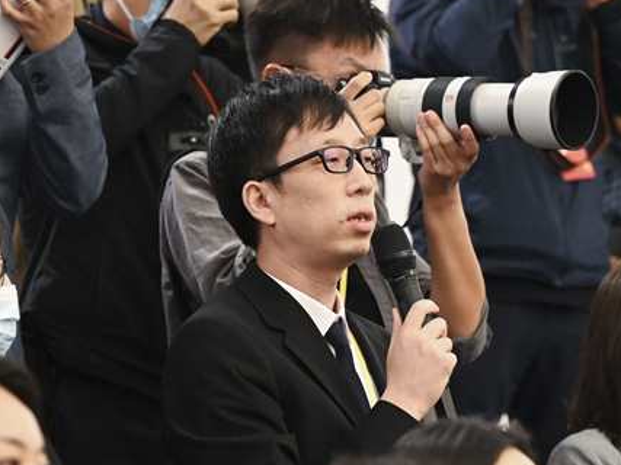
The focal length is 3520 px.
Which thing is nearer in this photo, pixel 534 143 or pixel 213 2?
pixel 534 143

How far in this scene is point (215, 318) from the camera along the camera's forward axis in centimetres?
503

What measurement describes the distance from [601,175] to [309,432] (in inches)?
128

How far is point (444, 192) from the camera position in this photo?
573cm

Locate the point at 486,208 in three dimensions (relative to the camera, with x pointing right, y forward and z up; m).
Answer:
(0.36, 7.26, 0.05)

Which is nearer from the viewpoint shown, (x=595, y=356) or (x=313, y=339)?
(x=313, y=339)

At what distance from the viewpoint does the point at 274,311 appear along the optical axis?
5159 millimetres

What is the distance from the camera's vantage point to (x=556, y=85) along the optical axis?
211 inches

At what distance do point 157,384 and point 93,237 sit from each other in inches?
13.0

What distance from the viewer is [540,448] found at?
731cm

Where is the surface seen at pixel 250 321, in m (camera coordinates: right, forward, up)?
(-0.09, 5.10, -0.13)

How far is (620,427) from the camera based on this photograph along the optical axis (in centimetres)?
597

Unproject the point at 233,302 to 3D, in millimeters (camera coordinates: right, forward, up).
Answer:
(-113, 5181, -104)

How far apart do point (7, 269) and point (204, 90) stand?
123cm

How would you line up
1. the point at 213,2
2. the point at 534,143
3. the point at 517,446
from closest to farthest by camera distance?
1. the point at 517,446
2. the point at 534,143
3. the point at 213,2

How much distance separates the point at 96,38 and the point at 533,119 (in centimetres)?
164

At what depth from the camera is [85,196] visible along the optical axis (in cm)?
608

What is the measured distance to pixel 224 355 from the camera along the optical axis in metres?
4.95

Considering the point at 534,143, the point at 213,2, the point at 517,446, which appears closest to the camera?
the point at 517,446

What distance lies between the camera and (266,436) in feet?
15.9

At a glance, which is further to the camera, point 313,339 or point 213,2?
point 213,2

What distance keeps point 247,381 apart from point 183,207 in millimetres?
997

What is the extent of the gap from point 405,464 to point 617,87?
3.89 m
